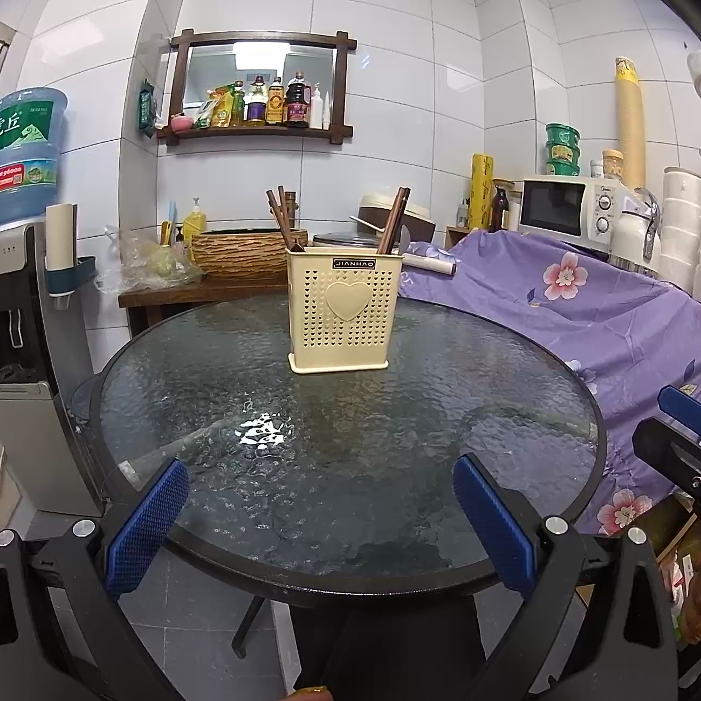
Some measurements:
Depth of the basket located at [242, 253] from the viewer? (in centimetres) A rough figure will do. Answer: Roughly 88 centimetres.
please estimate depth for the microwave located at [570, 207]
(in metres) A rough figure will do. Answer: Roughly 0.78 metres.
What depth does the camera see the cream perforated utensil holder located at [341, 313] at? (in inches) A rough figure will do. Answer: Roughly 16 inches.
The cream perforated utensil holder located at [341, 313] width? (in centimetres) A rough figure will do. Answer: Roughly 13 centimetres.
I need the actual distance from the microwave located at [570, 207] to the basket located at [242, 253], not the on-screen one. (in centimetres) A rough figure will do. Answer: Roughly 108 centimetres.
